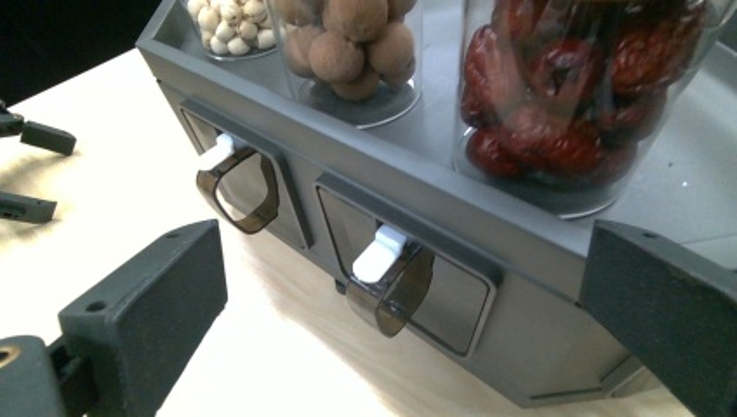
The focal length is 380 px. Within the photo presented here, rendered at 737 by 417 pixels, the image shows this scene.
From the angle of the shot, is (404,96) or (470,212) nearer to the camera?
(470,212)

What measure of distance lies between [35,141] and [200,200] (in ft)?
0.660

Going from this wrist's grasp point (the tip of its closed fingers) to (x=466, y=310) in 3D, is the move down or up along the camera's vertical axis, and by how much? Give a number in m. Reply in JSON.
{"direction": "down", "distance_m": 0.035}

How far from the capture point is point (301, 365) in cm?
22.7

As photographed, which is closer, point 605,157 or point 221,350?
point 605,157

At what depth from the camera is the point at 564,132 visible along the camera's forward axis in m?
0.108

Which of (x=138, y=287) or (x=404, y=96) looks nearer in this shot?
(x=138, y=287)

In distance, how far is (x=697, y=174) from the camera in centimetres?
13.8

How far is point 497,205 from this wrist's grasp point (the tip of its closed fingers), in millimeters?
31

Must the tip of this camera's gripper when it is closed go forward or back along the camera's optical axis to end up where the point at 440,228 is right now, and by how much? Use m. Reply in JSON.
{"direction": "forward", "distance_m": 0.021}

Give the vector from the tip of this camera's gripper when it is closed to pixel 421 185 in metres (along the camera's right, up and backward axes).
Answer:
(0.009, 0.014, -0.012)

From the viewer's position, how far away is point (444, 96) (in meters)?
0.183

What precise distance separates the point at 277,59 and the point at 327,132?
110 mm

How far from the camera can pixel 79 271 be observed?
0.957ft

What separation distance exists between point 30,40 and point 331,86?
1316mm

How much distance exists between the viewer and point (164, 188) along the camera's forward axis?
345 mm

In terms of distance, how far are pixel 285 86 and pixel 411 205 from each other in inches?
4.39

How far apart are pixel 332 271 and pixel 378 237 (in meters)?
0.103

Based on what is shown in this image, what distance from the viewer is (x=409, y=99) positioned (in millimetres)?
176

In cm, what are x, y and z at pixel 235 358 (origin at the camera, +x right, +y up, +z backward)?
(-8.2, -9.4, -23.4)

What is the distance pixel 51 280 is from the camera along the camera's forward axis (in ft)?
0.946

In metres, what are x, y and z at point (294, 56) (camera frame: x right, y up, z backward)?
(-0.031, 0.065, -0.162)

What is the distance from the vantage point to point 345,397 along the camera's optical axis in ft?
0.700

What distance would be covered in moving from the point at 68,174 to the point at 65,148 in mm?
35

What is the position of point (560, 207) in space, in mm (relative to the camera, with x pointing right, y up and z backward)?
(64, 0, -126)

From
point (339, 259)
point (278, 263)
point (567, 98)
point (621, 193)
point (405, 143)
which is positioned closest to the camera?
point (567, 98)

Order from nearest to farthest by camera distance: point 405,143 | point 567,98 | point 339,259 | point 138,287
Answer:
point 138,287 < point 567,98 < point 405,143 < point 339,259
